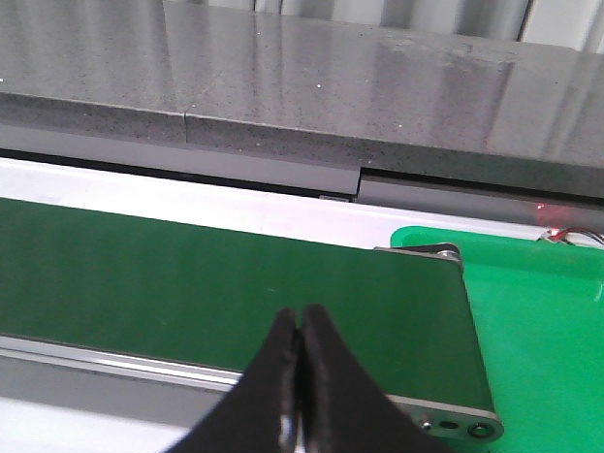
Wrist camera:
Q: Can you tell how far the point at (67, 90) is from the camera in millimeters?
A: 600 millimeters
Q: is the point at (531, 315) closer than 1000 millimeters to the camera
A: yes
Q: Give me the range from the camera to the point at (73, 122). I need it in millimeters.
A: 590 millimeters
